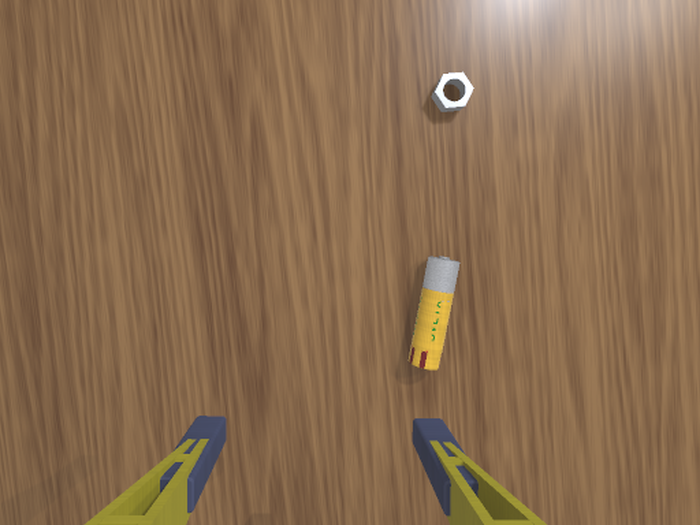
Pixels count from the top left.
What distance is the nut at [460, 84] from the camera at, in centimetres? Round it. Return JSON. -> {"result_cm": 25}
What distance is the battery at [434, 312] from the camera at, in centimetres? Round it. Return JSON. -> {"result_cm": 25}
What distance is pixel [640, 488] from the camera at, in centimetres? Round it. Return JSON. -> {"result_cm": 29}
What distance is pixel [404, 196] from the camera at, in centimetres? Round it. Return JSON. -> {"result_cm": 26}
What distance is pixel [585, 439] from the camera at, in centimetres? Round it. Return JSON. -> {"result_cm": 28}
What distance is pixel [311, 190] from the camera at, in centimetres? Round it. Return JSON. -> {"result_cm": 26}
